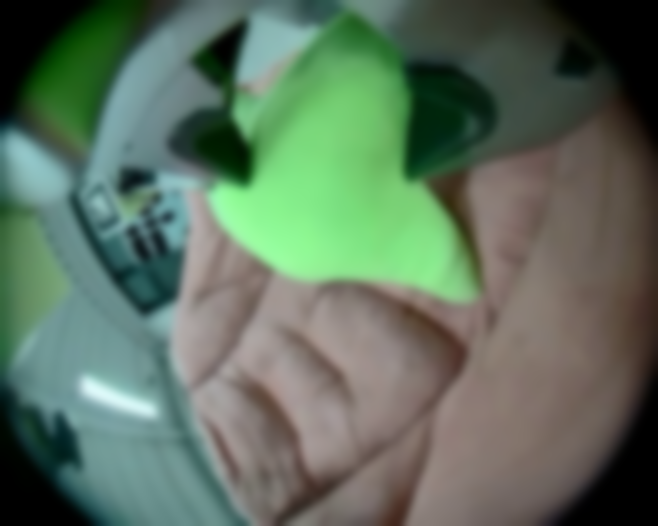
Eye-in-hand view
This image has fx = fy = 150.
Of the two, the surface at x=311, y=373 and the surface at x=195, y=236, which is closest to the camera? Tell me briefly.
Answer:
The surface at x=311, y=373, it seems.
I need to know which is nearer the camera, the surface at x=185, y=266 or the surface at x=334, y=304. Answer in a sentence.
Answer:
The closer one is the surface at x=334, y=304.
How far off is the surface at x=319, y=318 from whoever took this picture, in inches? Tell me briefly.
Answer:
Looks like 10.1 in.
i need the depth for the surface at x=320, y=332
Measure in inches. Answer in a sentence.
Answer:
That's 9.8 in.
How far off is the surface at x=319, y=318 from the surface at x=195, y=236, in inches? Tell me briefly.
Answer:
Looks like 12.0 in.
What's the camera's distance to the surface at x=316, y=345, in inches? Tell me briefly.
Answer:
Around 10.0 in.
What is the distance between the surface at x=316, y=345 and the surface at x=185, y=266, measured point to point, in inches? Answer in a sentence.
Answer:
It comes to 13.5 in.
